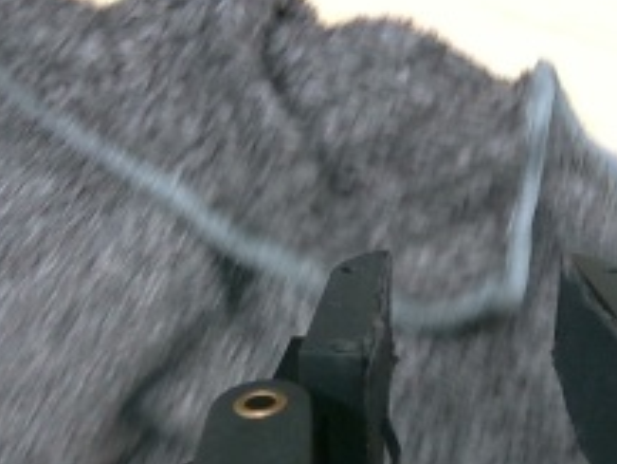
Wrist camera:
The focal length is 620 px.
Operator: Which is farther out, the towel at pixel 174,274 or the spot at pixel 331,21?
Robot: spot at pixel 331,21
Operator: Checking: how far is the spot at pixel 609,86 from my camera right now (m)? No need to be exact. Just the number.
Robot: 0.18
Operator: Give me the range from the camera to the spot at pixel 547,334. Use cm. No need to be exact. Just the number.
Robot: 15
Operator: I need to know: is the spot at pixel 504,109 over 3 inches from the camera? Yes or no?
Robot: Yes
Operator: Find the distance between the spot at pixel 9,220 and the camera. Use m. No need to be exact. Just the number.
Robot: 0.21
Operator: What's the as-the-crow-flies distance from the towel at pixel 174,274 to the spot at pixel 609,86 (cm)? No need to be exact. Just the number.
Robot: 14
